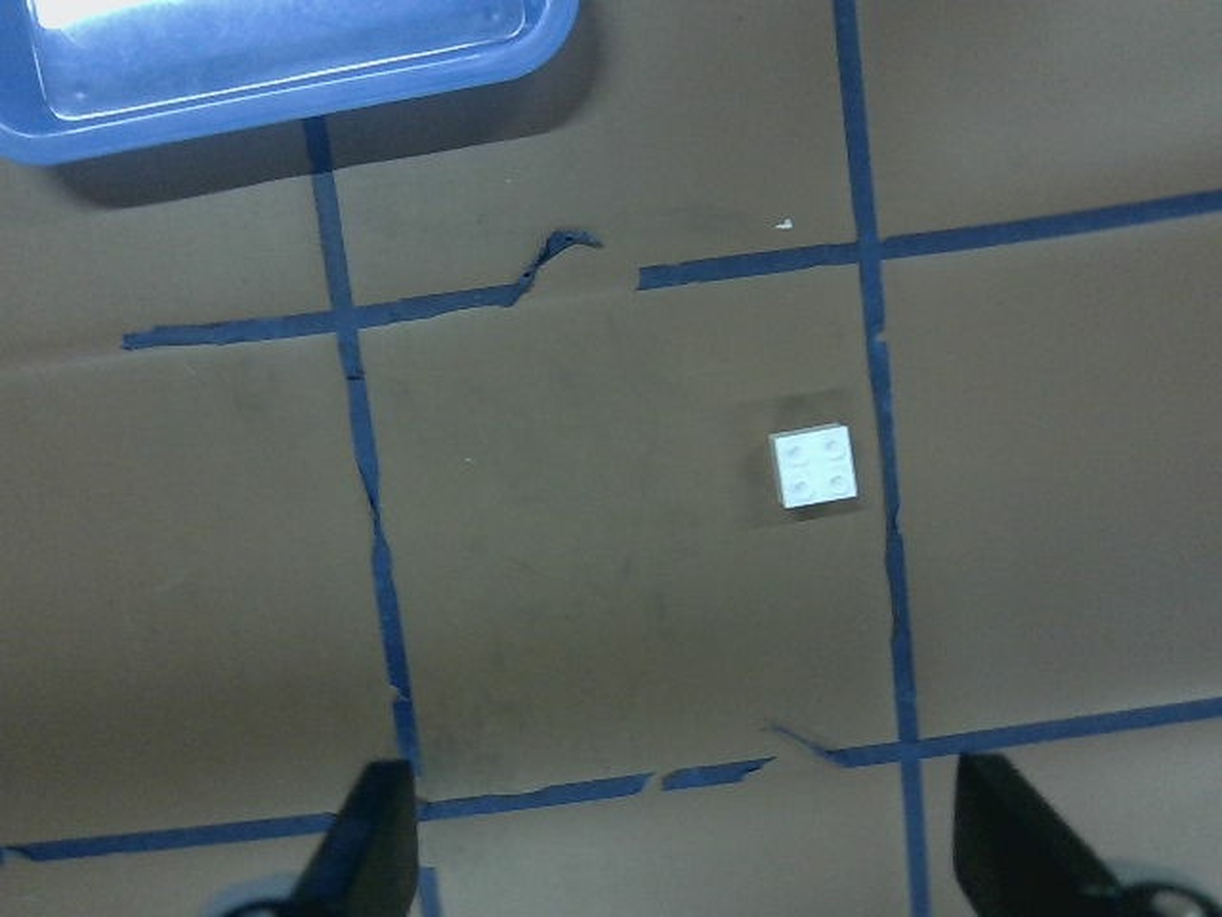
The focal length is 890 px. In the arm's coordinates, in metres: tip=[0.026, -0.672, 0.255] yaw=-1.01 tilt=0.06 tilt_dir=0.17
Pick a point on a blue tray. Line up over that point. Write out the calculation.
Blue tray: at (100, 75)
Where the gripper would land: (630, 553)
Gap right in the picture ~ -0.229 m
Gap up in the picture ~ 0.220 m
Picture right, in the arm's axes = (cos(yaw), sin(yaw)) = (cos(-1.01), sin(-1.01)) = (0.532, -0.847)
Picture up, in the arm's axes = (-sin(yaw), cos(yaw)) = (0.847, 0.532)
Move = gap right * picture right + gap up * picture up = -0.229 * (0.532, -0.847) + 0.220 * (0.847, 0.532) = (0.065, 0.311) m
New position = tip + move = (0.026, -0.672) + (0.065, 0.311) = (0.091, -0.361) m
Distance to move = sqrt(0.065**2 + 0.311**2) = 0.318 m
Lined up before the move (within 0.02 m)? 0.318 >= 0.02, so no
